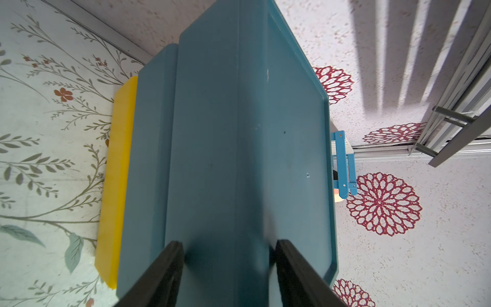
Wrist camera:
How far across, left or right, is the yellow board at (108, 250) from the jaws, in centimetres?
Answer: left: 12.4
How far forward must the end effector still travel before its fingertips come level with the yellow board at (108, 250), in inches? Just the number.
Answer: 1.9
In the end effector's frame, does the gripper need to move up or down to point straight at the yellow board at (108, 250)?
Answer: down
